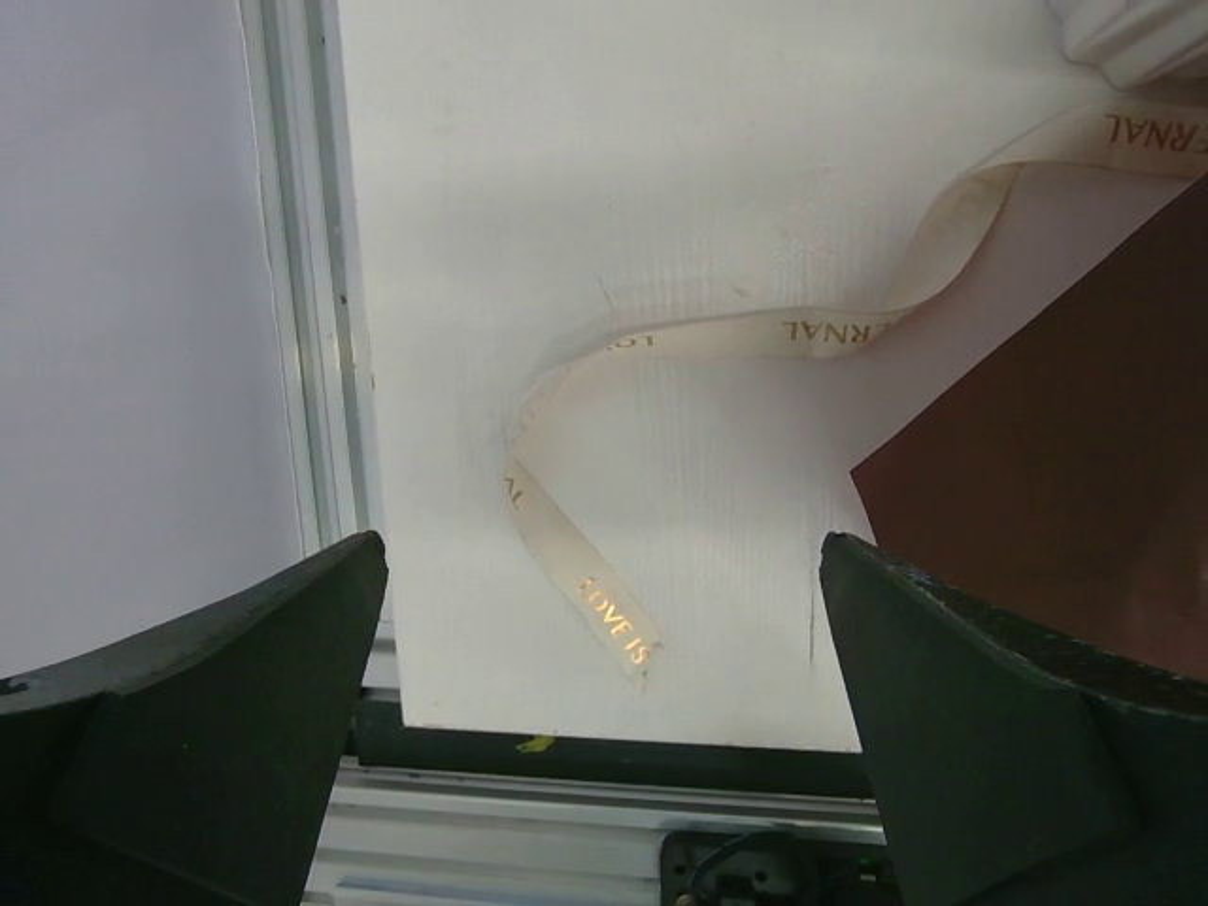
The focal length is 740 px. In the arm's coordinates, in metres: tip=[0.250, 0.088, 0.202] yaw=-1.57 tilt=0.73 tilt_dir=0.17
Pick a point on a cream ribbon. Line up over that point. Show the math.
Cream ribbon: pixel (1129, 136)
Spot straight below the gripper: (668, 432)
Gap right in the image: about 0.175 m
Gap up in the image: about 0.117 m
Image right, in the arm's axes = (cos(yaw), sin(yaw)) = (cos(-1.57), sin(-1.57)) = (0.001, -1.000)
Image up, in the arm's axes = (-sin(yaw), cos(yaw)) = (1.000, 0.001)
Move = gap right * image right + gap up * image up = 0.175 * (0.001, -1.000) + 0.117 * (1.000, 0.001) = (0.117, -0.175) m
Target = tip + move = (0.250, 0.088) + (0.117, -0.175) = (0.367, -0.087) m
Length of the move = sqrt(0.117^2 + (-0.175)^2) = 0.211 m
Lined up before moving (within 0.02 m)? 0.211 >= 0.02, so no
